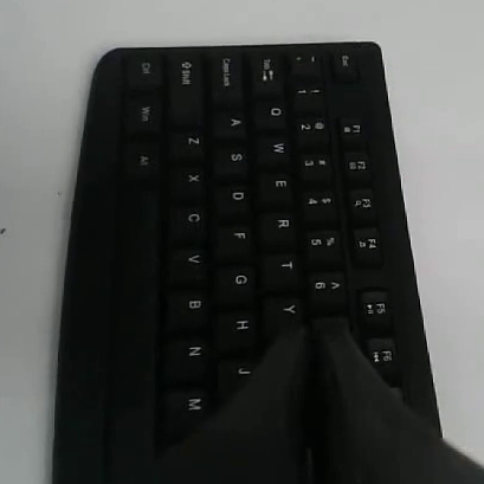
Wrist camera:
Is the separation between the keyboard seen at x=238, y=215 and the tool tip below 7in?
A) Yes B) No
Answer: A) Yes
